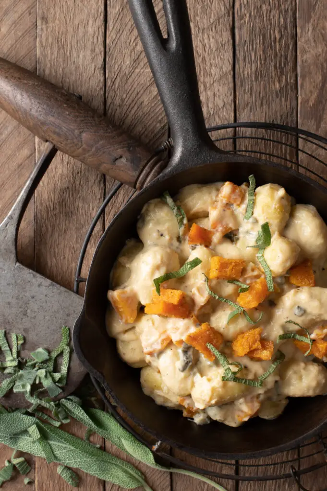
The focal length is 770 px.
Q: Estimate the distance that separates the orange squash chunk at <168, 309> and the surface at <322, 144>. No need to be exact.
A: Straight line: 194 mm.
Q: When you look at this photo, can you tell me which of the two, the surface at <322, 144> or the green herb garnish at <233, 374>, is positioned farther away from the camera that took it?
A: The more distant is the surface at <322, 144>.
Q: How far from the camera would you say the fresh sage sprig at <231, 304> is? No need to be exact.
A: That's 486 mm.
Q: what's the real distance the green herb garnish at <233, 374> to the fresh sage sprig at <231, 304>
No need to be exact.
A: I'd say 43 mm.
Q: Find the distance between the surface at <140, 311> and the surface at <200, 207>. No need to be exact.
A: Approximately 80 mm.
